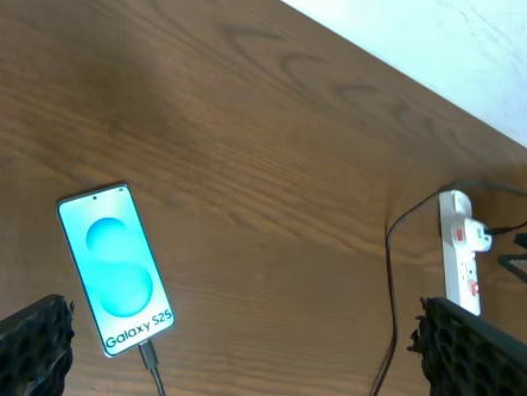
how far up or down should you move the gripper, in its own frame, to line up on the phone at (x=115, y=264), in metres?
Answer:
down 0.153
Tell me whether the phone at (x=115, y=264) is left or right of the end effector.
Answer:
left
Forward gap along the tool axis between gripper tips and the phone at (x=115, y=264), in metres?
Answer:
0.216
